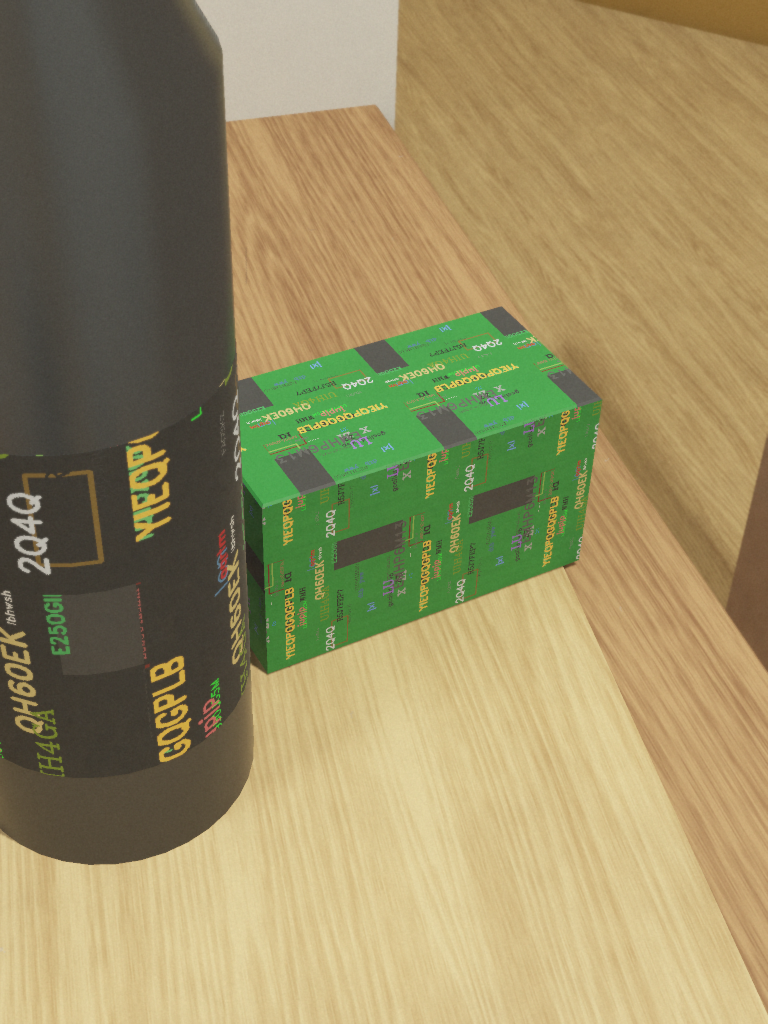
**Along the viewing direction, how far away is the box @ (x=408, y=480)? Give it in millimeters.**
It's roughly 489 mm from the lens.

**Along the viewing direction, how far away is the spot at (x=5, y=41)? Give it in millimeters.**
It's roughly 297 mm from the lens.

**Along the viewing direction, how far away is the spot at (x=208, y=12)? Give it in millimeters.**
It's roughly 788 mm from the lens.

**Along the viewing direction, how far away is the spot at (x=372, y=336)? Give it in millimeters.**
It's roughly 673 mm from the lens.

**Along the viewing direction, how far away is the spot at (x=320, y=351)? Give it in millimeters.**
It's roughly 663 mm from the lens.

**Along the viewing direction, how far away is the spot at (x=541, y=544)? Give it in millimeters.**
It's roughly 543 mm from the lens.

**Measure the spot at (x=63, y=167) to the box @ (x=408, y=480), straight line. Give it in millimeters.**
Around 205 mm.

